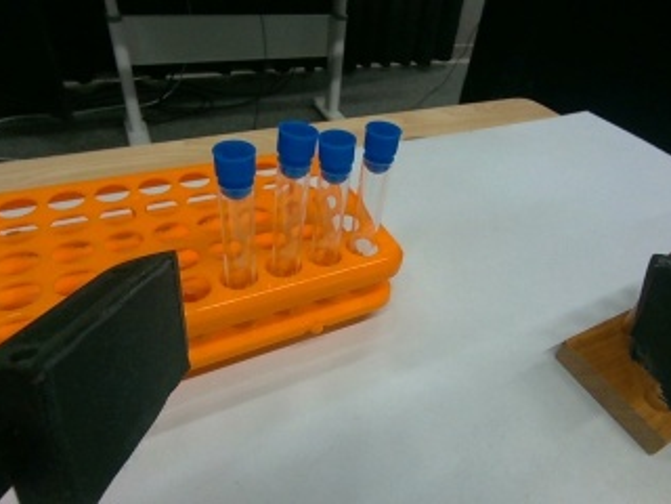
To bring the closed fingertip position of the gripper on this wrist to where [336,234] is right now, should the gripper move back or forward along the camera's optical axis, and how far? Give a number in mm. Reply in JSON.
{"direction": "forward", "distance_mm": 113}

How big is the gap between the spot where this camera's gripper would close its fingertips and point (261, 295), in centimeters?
11.7

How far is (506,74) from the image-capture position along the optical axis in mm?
1424

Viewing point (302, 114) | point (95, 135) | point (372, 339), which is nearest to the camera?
point (372, 339)

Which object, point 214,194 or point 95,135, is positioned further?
point 95,135

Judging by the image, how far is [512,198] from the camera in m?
0.391

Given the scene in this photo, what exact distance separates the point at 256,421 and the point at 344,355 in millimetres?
58

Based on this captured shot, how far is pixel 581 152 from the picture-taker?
475 mm

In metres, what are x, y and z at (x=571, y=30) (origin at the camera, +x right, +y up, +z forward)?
(0.645, 0.606, 1.200)

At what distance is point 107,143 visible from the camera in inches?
63.85

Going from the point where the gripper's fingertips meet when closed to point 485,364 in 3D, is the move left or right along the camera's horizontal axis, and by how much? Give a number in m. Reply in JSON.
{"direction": "right", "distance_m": 0.068}

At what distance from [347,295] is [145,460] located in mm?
121

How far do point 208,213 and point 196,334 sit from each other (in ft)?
0.244

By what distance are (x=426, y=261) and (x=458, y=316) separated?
5.1cm

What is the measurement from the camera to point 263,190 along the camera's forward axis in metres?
0.280

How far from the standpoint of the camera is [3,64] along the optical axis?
144.6 centimetres

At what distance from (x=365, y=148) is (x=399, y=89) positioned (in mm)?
2204

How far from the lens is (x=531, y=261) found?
32.6 centimetres

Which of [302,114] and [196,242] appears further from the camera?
[302,114]

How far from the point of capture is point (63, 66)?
187.2 centimetres

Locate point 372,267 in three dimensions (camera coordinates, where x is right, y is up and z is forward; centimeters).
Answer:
(2.0, -0.8, 23.9)

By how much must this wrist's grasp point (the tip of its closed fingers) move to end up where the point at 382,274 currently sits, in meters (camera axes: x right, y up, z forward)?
(0.009, -0.004, 0.132)

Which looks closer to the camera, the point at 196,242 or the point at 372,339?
the point at 196,242

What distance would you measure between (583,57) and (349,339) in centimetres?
124.8

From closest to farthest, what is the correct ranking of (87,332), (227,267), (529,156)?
(87,332) → (227,267) → (529,156)

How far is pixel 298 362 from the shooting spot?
0.244 metres

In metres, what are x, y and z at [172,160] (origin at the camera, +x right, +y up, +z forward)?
(-0.147, 0.083, 0.424)
